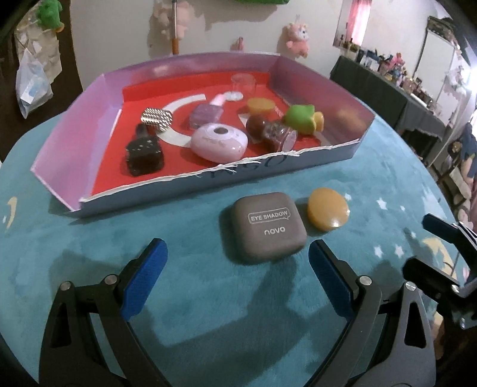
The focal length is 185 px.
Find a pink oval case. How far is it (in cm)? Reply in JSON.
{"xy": [219, 143], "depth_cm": 15.3}
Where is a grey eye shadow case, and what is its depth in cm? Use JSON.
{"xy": [263, 227], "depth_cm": 11.7}
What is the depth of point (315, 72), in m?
0.21
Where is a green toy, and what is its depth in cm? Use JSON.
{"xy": [301, 119], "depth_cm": 18.9}
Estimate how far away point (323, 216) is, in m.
0.13
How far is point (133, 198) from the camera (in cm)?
11.6
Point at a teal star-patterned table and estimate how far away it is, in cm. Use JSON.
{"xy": [89, 238], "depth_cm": 11.3}
